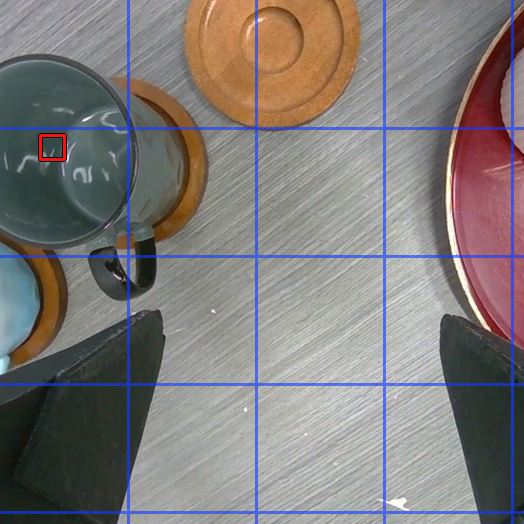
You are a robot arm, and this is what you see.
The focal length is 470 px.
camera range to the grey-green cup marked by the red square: 0.285 m
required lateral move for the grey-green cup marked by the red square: left
